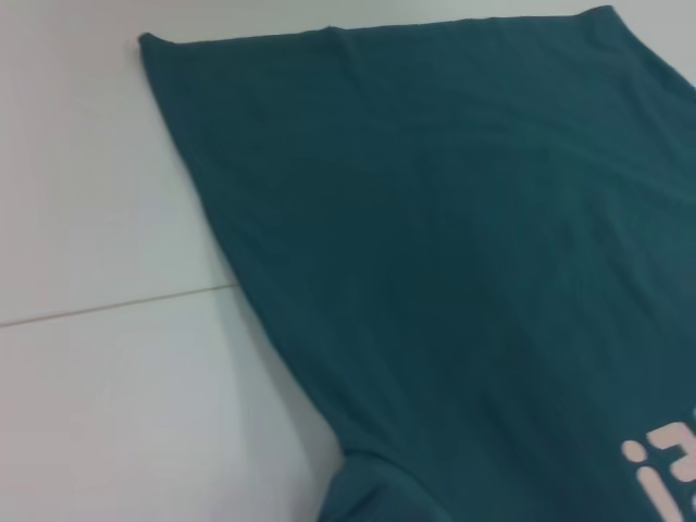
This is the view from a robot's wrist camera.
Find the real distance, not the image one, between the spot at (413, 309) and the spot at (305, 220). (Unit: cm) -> 10.3 cm
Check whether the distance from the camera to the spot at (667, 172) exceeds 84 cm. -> no
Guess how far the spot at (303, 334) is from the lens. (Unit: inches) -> 15.8 in
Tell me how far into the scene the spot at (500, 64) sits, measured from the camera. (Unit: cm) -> 65.9 cm
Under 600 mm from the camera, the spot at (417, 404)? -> yes
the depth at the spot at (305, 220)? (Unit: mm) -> 468 mm
